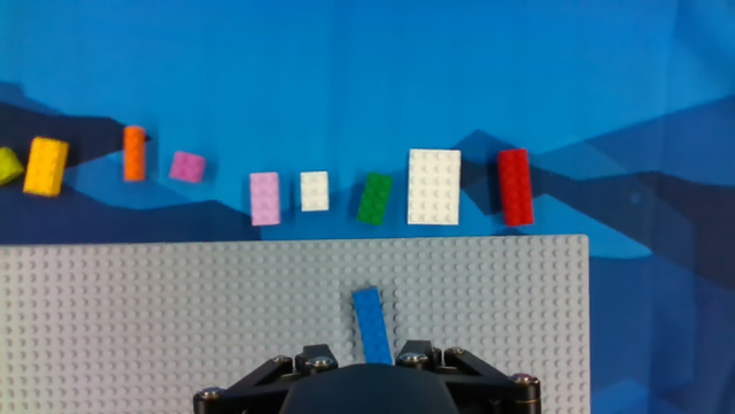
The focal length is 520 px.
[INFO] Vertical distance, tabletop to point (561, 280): 0.00 meters
